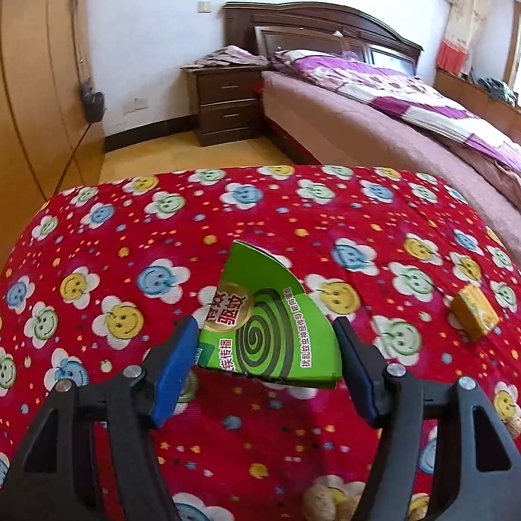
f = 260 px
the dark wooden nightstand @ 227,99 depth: 1332 mm
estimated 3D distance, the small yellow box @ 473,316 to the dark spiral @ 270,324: 152 mm
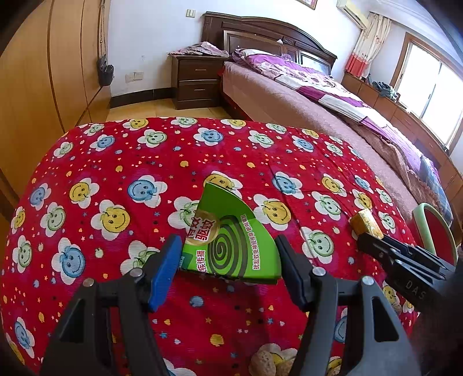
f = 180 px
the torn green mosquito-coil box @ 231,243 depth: 114 mm
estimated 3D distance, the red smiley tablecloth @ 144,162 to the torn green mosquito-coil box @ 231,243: 129 mm
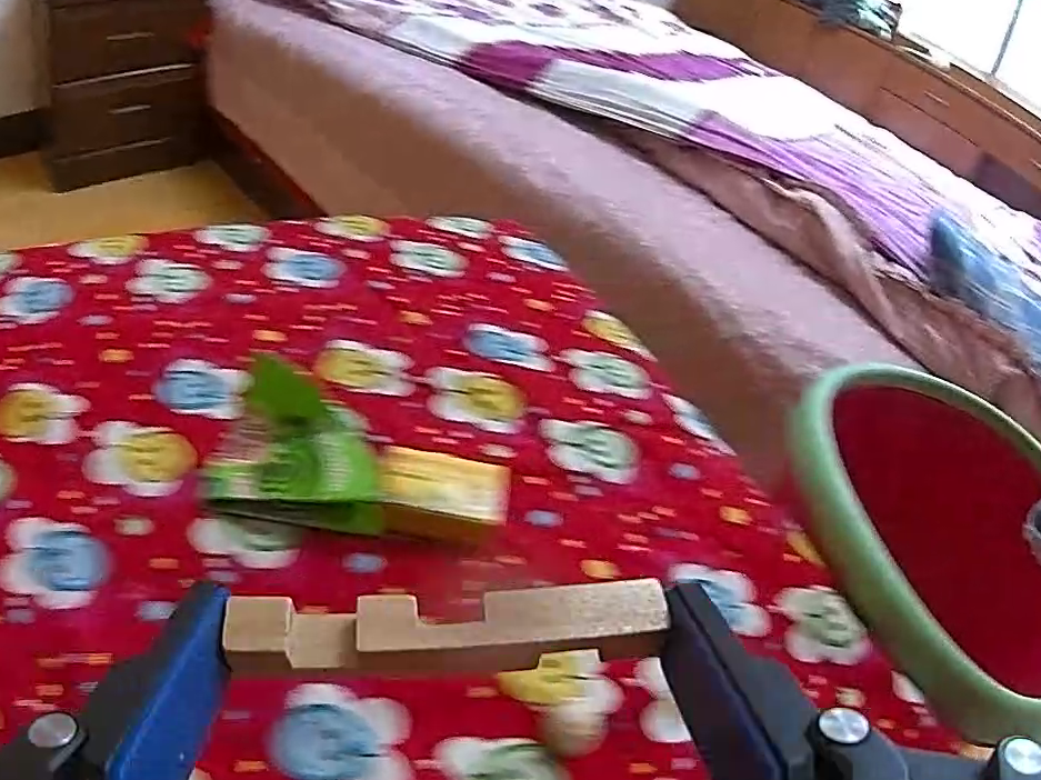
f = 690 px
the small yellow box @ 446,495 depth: 239 mm
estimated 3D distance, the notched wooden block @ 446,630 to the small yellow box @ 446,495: 134 mm
